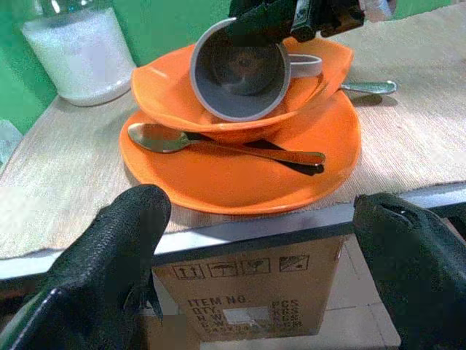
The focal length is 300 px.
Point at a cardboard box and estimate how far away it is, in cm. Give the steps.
Position in the image: (247, 292)
Edges: (179, 308), (331, 284)
Span in the image = sqrt((331 - 179)^2 + (308 - 284)^2) = 154 px
Physical span: about 32.4 cm
Depth = focal length * physical span / span in the image = 300 * 32.4 / 154 = 63.1 cm
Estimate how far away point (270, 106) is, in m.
0.249
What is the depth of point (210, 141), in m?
0.275
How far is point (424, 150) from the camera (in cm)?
24.5
